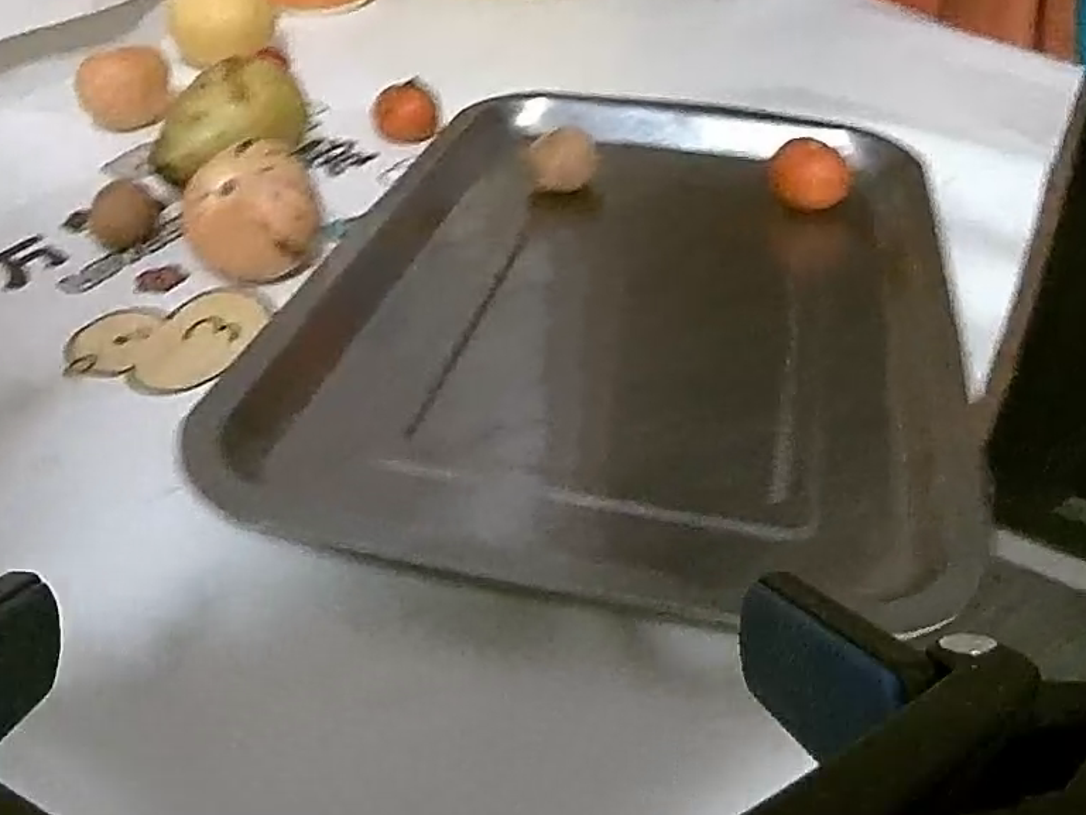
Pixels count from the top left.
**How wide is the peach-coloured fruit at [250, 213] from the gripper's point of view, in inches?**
1.9 inches

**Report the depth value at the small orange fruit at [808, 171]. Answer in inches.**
15.4 inches

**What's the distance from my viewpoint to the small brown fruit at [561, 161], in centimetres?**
41.1 centimetres

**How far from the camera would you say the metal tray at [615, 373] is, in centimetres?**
32.0 centimetres

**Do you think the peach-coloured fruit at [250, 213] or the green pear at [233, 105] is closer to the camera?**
The peach-coloured fruit

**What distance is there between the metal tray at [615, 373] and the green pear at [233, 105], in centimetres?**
19.1 centimetres

